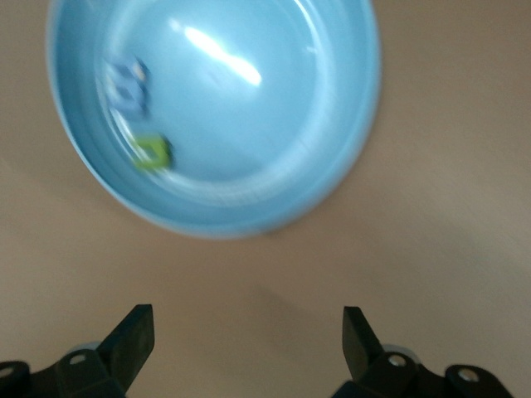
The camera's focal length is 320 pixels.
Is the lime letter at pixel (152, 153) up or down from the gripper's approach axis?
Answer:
up
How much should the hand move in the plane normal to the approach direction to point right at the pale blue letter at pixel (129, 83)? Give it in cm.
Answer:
8.1 cm to the left; 13.6 cm up
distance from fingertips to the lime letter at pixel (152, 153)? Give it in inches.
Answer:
5.1 in
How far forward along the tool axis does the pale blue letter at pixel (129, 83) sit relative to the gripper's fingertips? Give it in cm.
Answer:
5.9 cm
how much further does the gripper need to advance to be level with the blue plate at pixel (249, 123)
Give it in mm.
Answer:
60 mm
